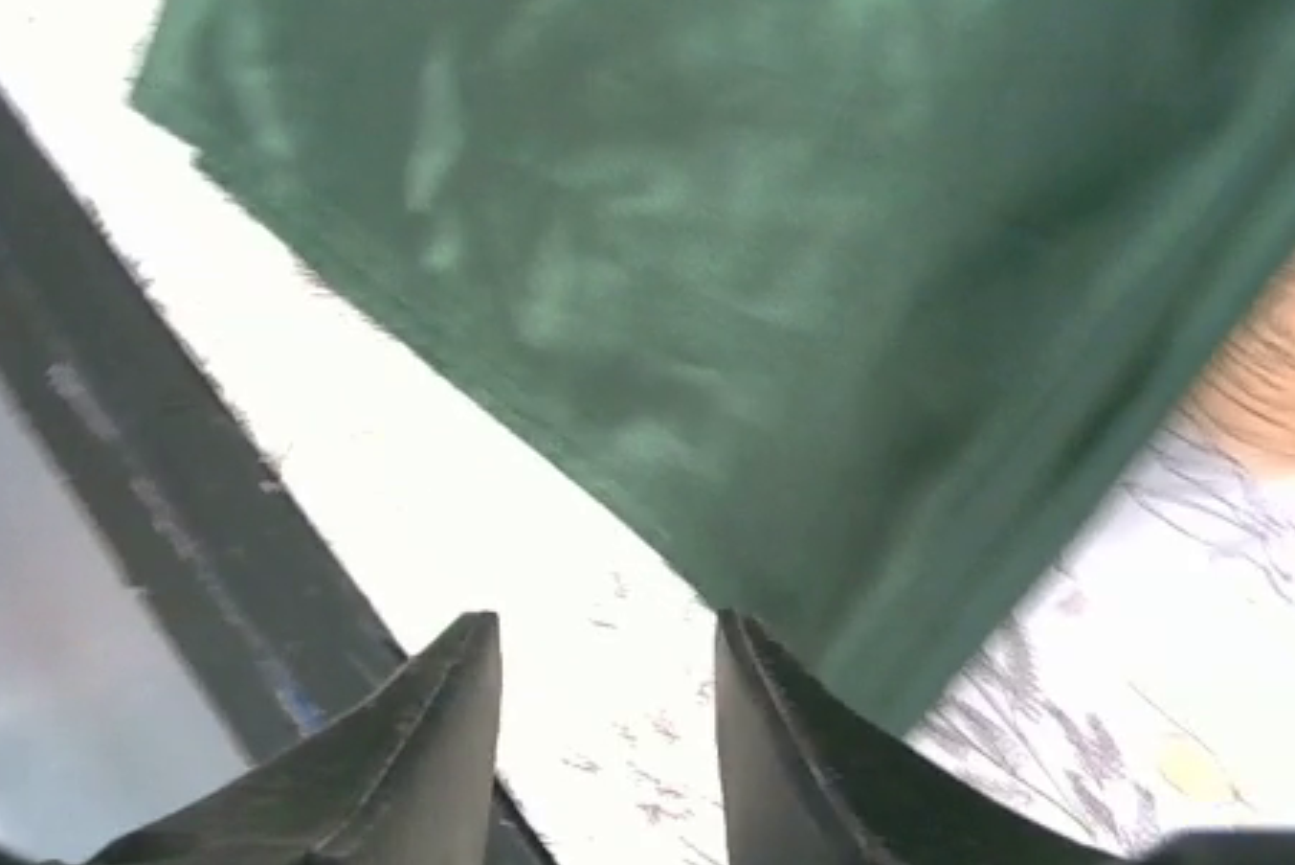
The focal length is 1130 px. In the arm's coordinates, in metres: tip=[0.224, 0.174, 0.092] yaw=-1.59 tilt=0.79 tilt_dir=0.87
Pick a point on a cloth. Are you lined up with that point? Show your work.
Cloth: at (828, 156)
Where the gripper would land if it went straight down: (879, 458)
Gap right in the image ≈ -0.013 m
Gap up in the image ≈ 0.053 m
Image right, in the arm's axes = (cos(yaw), sin(yaw)) = (cos(-1.59), sin(-1.59)) = (-0.019, -1.000)
Image up, in the arm's axes = (-sin(yaw), cos(yaw)) = (1.000, -0.019)
Move = gap right · image right + gap up · image up = -0.013 · (-0.019, -1.000) + 0.053 · (1.000, -0.019) = (0.053, 0.012) m
Goal = tip + move = (0.224, 0.174) + (0.053, 0.012) = (0.277, 0.186) m
Distance to move = √(0.053² + 0.012²) = 0.054 m
Lined up (within 0.02 m)? 0.054 ≥ 0.02, so no
